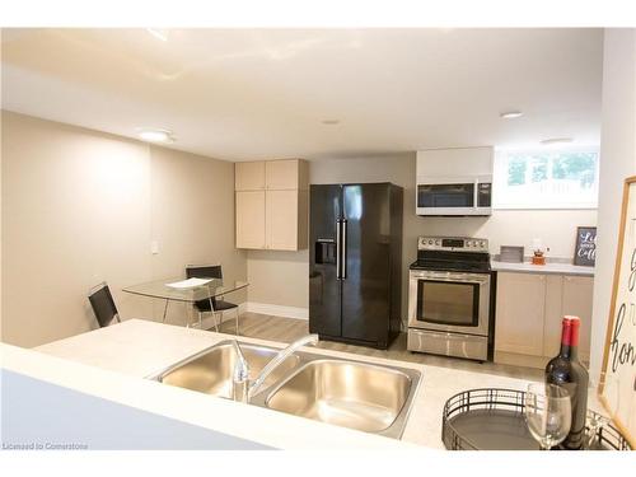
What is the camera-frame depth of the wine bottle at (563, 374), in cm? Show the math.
Edge pixels: (563, 318), (582, 446)
Real size across the view ≈ 28.9 cm
Apparent size = √((582 - 563)² + (446 - 318)²) = 129 px
Focal length ≈ 350 px
Distance = focal length · real size / apparent size = 350 · 28.9 / 129 = 78.4 cm
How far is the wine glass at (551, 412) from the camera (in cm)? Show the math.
Edge pixels: (548, 384), (548, 449)
Real size across the view ≈ 13.9 cm
Apparent size = 449 - 384 = 65 px
Distance = focal length · real size / apparent size = 350 · 13.9 / 65 = 74.8 cm
